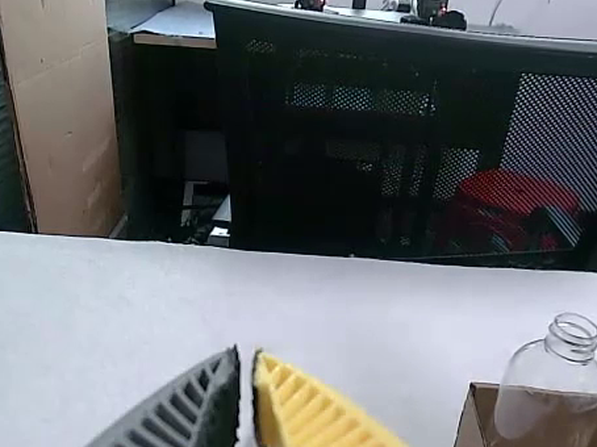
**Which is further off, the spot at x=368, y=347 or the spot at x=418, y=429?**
the spot at x=368, y=347

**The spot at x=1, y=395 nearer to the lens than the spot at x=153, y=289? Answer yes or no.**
yes

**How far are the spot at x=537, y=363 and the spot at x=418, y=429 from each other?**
4.4 inches

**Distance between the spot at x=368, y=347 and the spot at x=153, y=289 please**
7.5 inches

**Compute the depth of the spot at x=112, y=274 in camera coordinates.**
20.6 inches

